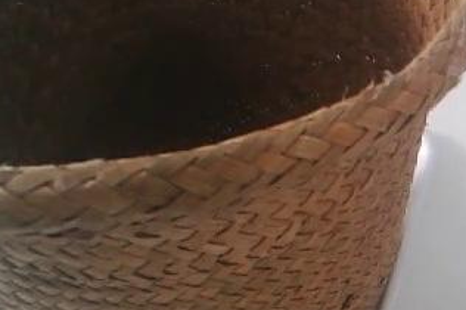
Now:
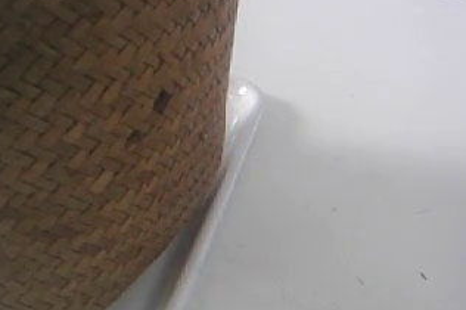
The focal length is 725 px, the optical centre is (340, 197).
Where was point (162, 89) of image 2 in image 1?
[348, 294]
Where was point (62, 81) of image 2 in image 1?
out of view
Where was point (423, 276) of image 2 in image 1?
out of view
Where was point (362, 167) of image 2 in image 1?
out of view
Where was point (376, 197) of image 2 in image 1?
out of view
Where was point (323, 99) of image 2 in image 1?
out of view
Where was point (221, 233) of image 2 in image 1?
out of view
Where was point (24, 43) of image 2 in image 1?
out of view
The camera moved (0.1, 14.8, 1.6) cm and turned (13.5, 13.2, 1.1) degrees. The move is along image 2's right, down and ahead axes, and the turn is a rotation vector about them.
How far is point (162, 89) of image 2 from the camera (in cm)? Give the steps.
Match in image 1: (348, 294)
Lens distortion: small
Corrected for the turn = (348, 294) rotated by (-13.5, -13.2, -1.1) degrees = (176, 484)
Parallax in y = 484 - 89 = 395 px
Pixels from centre = 484 - 197 = 287 px
Depth = (focal length × move down - pixels from centre × move ahead) / parallax = (725 × 14.8 - 287 × 1.6) / 395 = (10730 - 459.2) / 395 = 10270.8 / 395 = 26.0 cm
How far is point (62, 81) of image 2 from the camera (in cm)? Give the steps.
Match in image 1: out of view, so can't triangulate
Depth ≈ 22.6 cm
